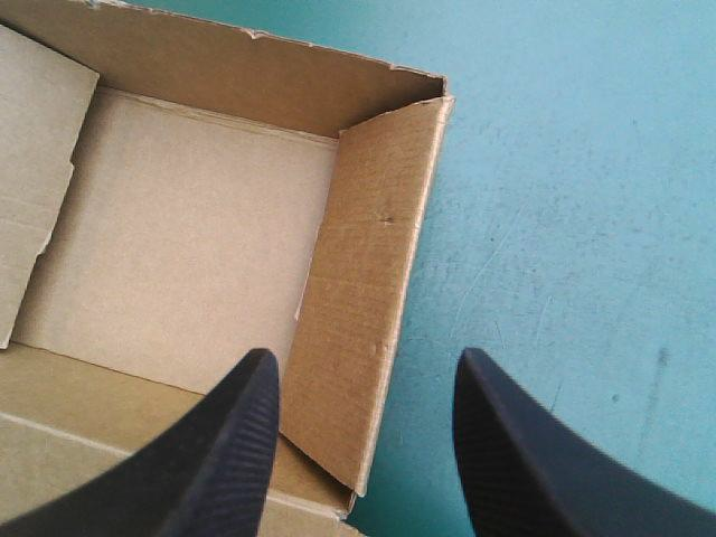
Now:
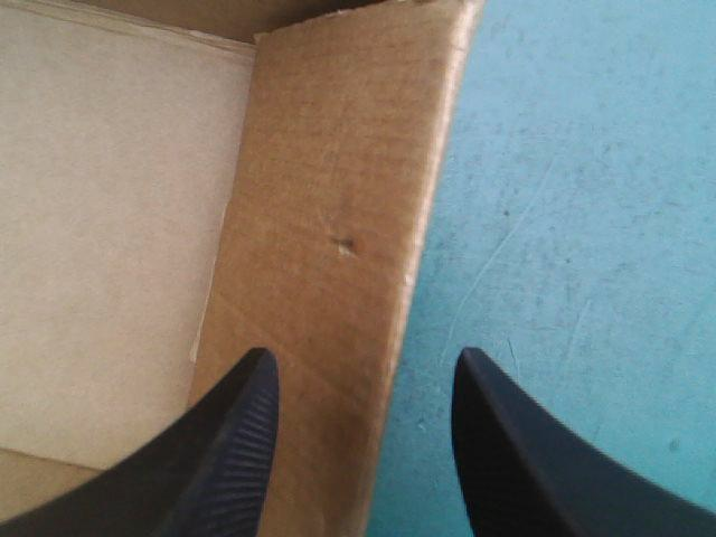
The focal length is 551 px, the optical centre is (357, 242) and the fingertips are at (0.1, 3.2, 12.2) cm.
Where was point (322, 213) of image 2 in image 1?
[375, 209]
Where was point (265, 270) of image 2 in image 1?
[344, 249]
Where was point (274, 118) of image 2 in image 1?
[350, 171]
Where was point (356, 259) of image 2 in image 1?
[393, 224]
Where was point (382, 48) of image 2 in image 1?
[406, 126]
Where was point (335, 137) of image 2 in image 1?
[383, 172]
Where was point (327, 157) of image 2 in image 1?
[378, 182]
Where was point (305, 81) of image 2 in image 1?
[368, 148]
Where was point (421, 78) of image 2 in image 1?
[424, 137]
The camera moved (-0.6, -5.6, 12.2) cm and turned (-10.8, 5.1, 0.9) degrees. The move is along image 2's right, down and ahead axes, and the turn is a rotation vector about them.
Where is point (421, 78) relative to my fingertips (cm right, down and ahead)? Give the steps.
Match in image 1: (424, 137)
Lens distortion: too large to triangulate
Estimated depth ≈ 11.6 cm
Right of the camera = (x − centre x) × depth / focal length = (421 − 357) × 11.6 / 551 = 1.3 cm
Down from the camera = (y − centre y) × depth / focal length = (78 − 242) × 11.6 / 551 = -3.5 cm
Offset = (right, down, depth) − fingertips = (1.3, -3.5, 11.6) − (0.1, 3.2, 12.2) = (1.2, -6.7, -0.6) cm
Between the fingers? no
